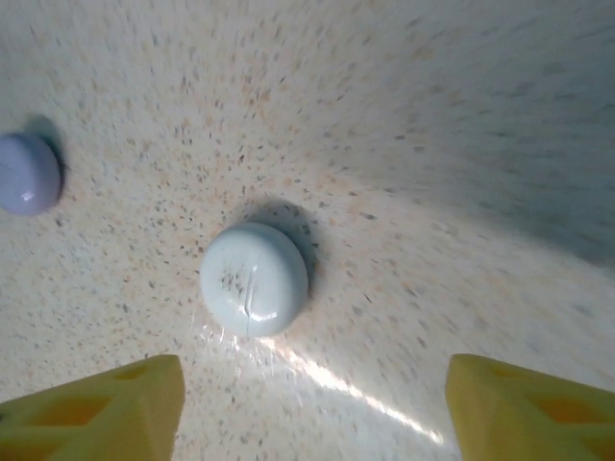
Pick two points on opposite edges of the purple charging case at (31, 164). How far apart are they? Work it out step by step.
Actual size ≈ 4.8 cm
Opposite edges: (31, 133), (31, 215)
Size in pixels = 215 − 133 = 82 px
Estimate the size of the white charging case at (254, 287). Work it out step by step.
Actual size ≈ 4.8 cm
Opposite edges: (254, 222), (254, 336)
Size in pixels = 336 − 222 = 114 px
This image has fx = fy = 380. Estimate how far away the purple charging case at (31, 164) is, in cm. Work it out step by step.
Depth = focal length × actual size ÷ size in pixels = 380 × 4.8 ÷ 82 = 22.2 cm
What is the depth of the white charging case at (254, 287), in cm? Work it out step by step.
Depth = focal length × actual size ÷ size in pixels = 380 × 4.8 ÷ 114 = 16.0 cm
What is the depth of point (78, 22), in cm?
20.5
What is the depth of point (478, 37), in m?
0.13
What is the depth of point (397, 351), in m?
0.15
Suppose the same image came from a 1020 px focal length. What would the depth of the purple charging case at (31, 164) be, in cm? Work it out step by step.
Depth = focal length × actual size ÷ size in pixels = 1020 × 4.8 ÷ 82 = 59.7 cm
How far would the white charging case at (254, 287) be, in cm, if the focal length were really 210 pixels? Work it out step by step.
Depth = focal length × actual size ÷ size in pixels = 210 × 4.8 ÷ 114 = 8.8 cm
